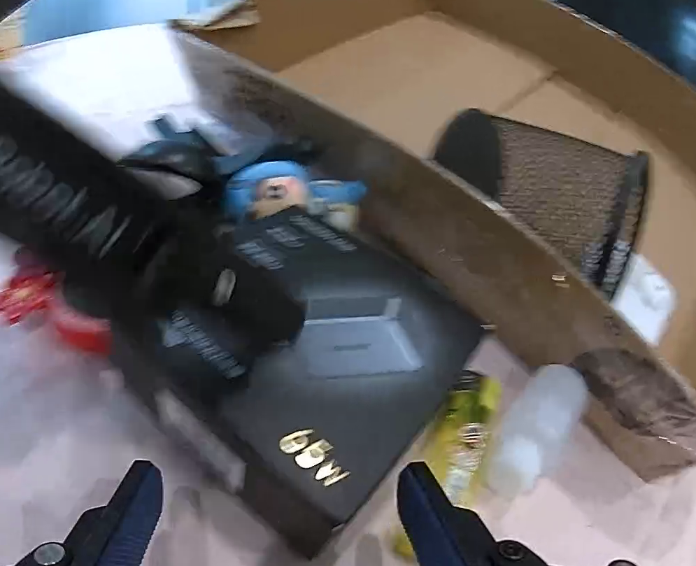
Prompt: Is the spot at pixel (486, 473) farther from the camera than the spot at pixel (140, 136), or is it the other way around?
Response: spot at pixel (140, 136)

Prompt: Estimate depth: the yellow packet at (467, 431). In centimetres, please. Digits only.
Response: 15.0

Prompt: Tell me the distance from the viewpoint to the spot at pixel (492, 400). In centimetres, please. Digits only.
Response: 15.9

